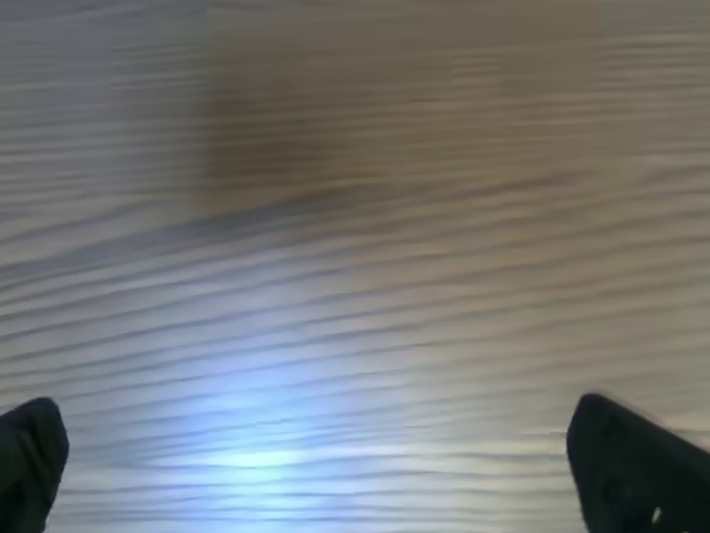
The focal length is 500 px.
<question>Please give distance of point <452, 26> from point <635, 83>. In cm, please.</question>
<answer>9.3 centimeters</answer>
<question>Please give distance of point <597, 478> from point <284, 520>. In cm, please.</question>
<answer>19.0 centimeters</answer>
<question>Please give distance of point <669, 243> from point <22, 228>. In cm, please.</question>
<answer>31.3 centimeters</answer>
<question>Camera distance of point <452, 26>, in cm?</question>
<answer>24.2 centimeters</answer>
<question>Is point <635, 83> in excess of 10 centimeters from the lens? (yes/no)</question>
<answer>yes</answer>
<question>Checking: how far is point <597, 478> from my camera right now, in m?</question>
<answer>0.088 meters</answer>
